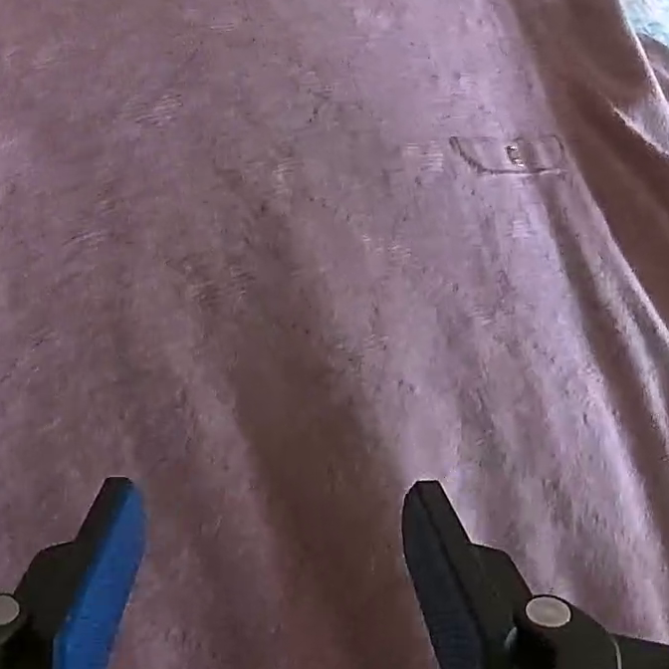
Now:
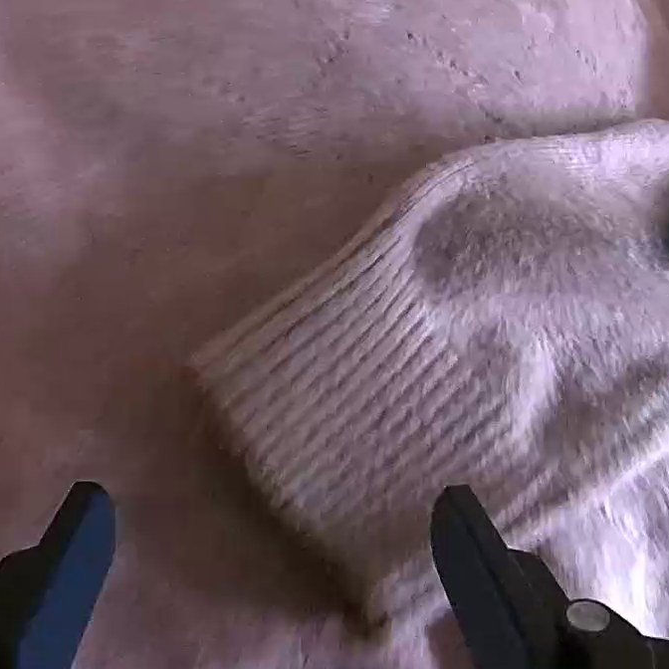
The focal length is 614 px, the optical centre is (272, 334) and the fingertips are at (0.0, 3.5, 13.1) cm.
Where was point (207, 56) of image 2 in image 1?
[96, 62]
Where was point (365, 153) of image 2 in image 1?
[211, 127]
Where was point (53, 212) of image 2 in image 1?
out of view
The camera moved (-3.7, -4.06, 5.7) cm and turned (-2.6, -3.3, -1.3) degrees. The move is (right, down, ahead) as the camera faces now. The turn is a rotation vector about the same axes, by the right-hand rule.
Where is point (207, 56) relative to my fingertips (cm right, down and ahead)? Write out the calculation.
In image 1: (96, 62)
Lens distortion: too large to triangulate
Depth by eye ~ 17.0 cm
Right of the camera ~ -2.0 cm
Down from the camera ~ -8.4 cm
From the fingertips = (right, down, depth) - fingertips = (-2.0, -8.4, 17.0) - (0.0, 3.5, 13.1) = (-2.0, -11.9, 3.9) cm
Is that point where the fingertips would close? no
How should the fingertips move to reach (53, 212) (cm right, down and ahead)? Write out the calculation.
In image 1: out of view, so can't triangulate
Depth by eye ~ 15.0 cm
Right of the camera ~ -5.7 cm
Down from the camera ~ -3.2 cm
From the fingertips = (right, down, depth) - fingertips = (-5.7, -3.2, 15.0) - (0.0, 3.5, 13.1) = (-5.7, -6.7, 1.9) cm
Is that point where the fingertips would close? no
